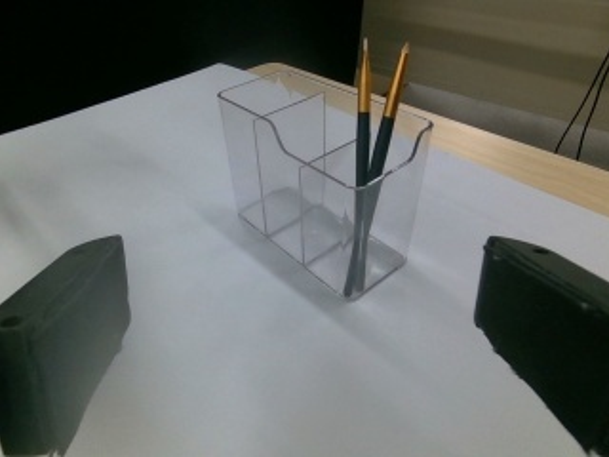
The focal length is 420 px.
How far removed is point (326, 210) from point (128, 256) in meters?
0.160

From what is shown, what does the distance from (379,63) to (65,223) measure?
1.564m

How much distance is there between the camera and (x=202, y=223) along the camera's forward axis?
32.3cm

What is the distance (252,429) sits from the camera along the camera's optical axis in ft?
0.650

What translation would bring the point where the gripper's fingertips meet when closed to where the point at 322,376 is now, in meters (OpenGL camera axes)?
(0.011, -0.072, -0.108)

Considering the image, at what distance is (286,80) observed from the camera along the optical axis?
293mm

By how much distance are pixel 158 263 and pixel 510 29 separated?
137.7 centimetres

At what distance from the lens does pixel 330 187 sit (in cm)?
21.6

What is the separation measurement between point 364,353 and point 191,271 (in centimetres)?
12.9

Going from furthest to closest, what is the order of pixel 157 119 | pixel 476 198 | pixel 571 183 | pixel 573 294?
pixel 157 119
pixel 571 183
pixel 476 198
pixel 573 294

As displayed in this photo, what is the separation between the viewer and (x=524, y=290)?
0.077 metres

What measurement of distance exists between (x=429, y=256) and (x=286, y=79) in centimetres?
15.8

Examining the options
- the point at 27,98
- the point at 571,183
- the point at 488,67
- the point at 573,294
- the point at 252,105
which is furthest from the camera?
the point at 488,67

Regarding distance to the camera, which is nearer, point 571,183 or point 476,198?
point 476,198

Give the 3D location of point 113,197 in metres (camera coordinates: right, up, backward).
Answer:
(-0.172, 0.028, -0.356)

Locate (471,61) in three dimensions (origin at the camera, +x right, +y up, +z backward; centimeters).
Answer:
(54.6, 55.1, -141.4)

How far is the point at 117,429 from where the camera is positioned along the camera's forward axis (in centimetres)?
19.7

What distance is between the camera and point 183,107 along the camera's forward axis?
1.638 feet

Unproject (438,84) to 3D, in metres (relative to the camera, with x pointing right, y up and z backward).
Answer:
(0.478, 0.517, -1.532)

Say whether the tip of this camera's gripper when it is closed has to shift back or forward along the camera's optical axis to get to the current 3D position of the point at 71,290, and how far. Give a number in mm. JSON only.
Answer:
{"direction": "back", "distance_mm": 53}

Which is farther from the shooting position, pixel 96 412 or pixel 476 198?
pixel 476 198

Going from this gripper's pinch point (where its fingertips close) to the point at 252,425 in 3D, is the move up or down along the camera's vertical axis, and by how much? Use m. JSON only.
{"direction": "down", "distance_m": 0.090}

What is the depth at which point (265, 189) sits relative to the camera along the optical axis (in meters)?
0.273

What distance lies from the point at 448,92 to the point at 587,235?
136.2 centimetres

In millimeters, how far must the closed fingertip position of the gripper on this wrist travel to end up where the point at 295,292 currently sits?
158

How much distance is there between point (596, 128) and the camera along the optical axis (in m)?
1.264

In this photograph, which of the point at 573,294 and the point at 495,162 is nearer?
the point at 573,294
